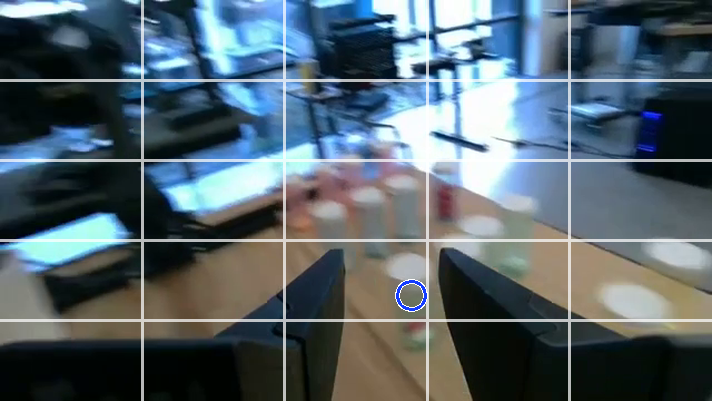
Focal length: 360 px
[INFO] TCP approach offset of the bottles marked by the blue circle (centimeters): 8.8
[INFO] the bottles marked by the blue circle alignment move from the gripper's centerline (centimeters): right 1.8, down 7.4
